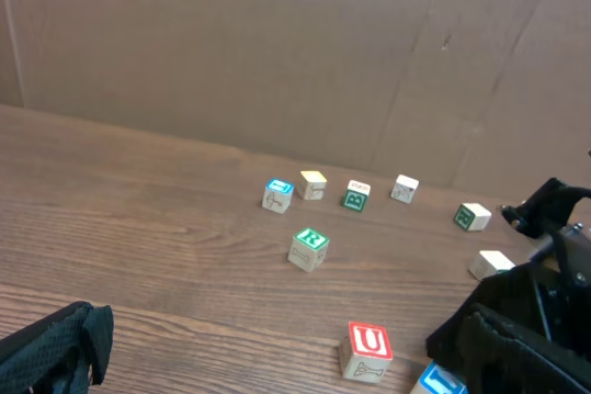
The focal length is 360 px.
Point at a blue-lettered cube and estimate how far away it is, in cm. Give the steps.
Pixel: (277, 189)
Edge pixels: (273, 211), (281, 180)
Apparent size = √((281 − 273)² + (211 − 180)²) = 32 px
True size ≈ 4.1 cm
Depth = focal length × true size ÷ apparent size = 360 × 4.1 ÷ 32 = 46.1 cm
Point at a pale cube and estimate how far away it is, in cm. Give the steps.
Pixel: (309, 240)
Edge pixels: (299, 267), (317, 231)
Apparent size = √((317 − 299)² + (267 − 231)²) = 40 px
True size ≈ 4.2 cm
Depth = focal length × true size ÷ apparent size = 360 × 4.2 ÷ 40 = 37.8 cm
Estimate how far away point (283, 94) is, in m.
0.58
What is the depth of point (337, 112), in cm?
58.2
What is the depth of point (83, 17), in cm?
55.4
